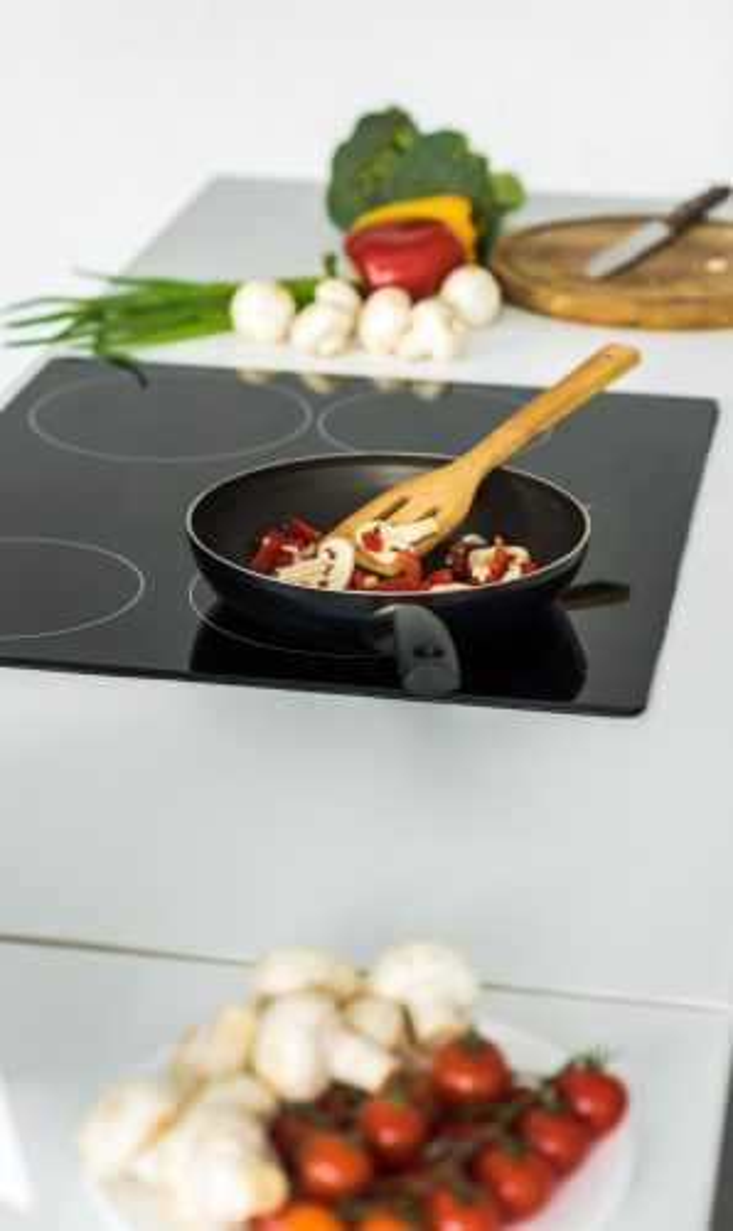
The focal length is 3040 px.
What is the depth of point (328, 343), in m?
2.20
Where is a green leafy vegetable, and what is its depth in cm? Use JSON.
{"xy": [414, 171], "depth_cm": 242.2}
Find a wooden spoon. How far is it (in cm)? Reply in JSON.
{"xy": [480, 459], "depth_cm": 183.7}
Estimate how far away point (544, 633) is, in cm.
174.6
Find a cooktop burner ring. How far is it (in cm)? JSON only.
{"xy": [170, 419], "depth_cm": 207.4}
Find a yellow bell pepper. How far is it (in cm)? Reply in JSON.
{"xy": [431, 210], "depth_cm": 235.4}
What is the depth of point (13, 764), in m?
1.63
